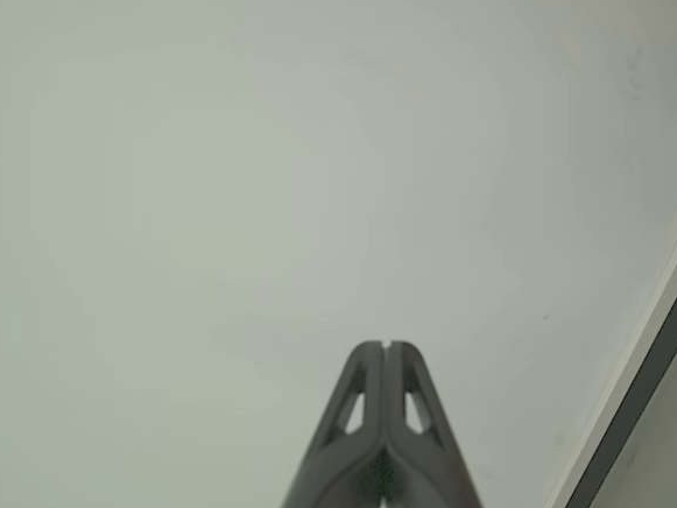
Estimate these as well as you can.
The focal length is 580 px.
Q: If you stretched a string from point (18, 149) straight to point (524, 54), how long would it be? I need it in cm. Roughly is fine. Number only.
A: 52
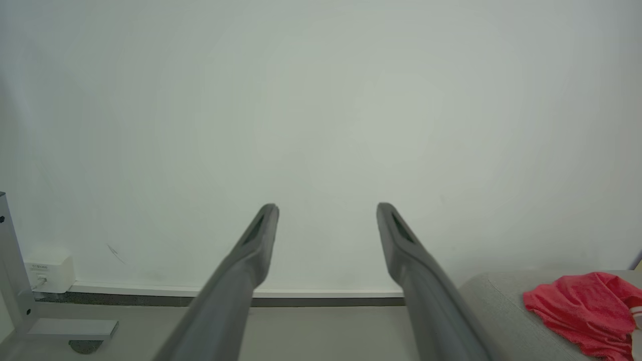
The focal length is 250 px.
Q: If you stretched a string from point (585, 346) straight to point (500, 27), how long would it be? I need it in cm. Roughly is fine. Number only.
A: 71
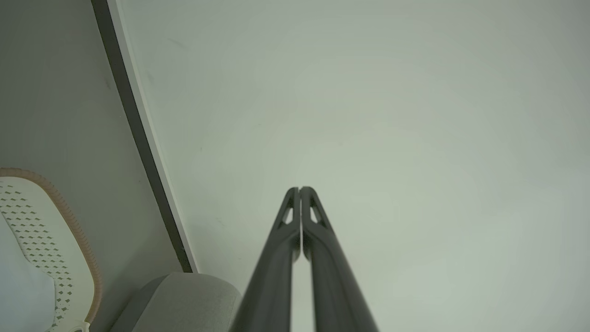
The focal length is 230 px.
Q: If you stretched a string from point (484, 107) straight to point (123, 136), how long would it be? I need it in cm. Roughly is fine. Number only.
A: 99
